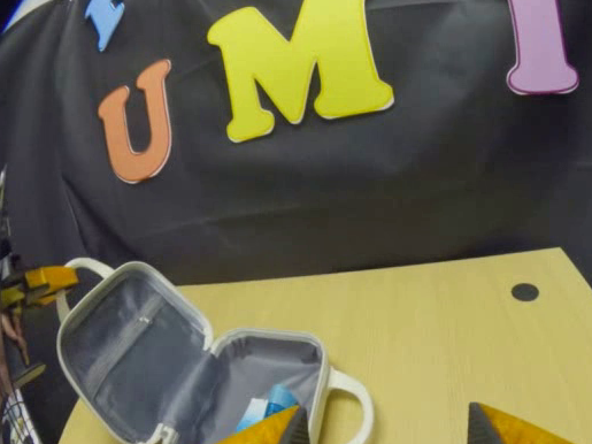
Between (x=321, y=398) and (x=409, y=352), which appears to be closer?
(x=321, y=398)

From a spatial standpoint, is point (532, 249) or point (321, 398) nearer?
point (321, 398)

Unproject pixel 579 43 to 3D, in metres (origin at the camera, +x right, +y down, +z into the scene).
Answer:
(0.539, -0.453, 0.478)

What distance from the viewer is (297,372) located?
0.560 meters

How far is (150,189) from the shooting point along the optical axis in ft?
3.145

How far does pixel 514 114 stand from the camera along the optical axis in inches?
23.43

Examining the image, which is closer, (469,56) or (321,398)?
(321,398)

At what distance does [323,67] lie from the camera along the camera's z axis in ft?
2.224

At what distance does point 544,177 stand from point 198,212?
2.773 ft

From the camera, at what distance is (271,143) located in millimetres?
784

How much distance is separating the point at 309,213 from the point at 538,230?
0.543 meters

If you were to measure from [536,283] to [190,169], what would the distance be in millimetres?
871

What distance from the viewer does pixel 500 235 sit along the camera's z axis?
72.6cm

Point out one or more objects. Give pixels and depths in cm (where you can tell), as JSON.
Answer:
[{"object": "raised lid", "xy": [120, 354]}, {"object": "half-open suitcase", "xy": [246, 384], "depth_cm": 56.3}, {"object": "wooden worktop", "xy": [441, 337], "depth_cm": 56.7}]

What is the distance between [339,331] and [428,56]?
25.10 inches

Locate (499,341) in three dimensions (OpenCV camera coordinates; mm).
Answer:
(341, 232, 511)

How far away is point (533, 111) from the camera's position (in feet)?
1.897

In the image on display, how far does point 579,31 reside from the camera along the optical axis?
0.464 m
